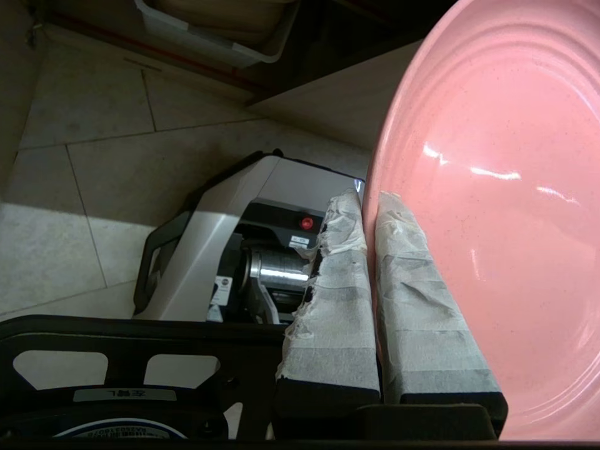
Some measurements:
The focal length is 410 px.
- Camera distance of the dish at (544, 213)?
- About 168 mm
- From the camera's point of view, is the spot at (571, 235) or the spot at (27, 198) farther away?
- The spot at (27, 198)
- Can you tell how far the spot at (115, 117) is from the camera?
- About 918 mm
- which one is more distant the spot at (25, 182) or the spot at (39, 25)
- The spot at (25, 182)
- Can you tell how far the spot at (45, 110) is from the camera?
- About 870 mm
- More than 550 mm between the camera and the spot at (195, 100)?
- Yes
